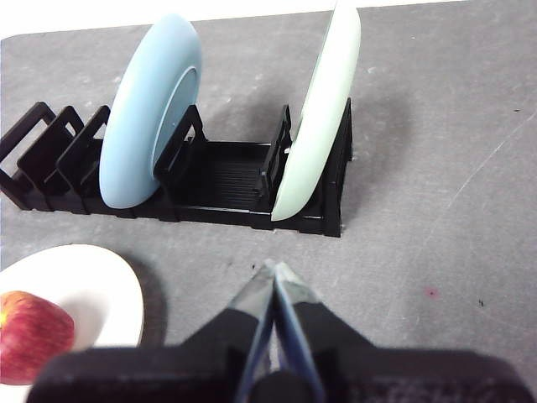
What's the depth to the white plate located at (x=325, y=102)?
About 0.254m
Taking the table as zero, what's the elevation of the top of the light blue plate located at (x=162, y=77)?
About 0.183m
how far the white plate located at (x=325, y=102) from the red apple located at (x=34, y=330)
About 0.277m
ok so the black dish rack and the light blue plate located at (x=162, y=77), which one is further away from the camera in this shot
The black dish rack
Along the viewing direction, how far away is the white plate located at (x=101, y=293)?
About 0.369m
